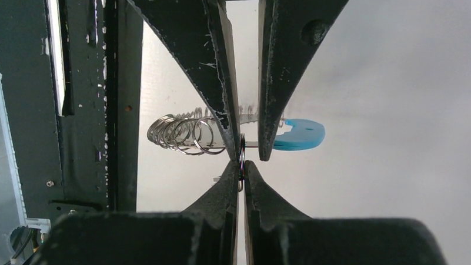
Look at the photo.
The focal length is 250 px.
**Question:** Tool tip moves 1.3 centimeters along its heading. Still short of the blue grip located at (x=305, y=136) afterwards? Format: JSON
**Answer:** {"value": true}

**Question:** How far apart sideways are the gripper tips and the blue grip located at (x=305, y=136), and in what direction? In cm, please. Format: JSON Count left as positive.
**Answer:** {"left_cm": -4.2}

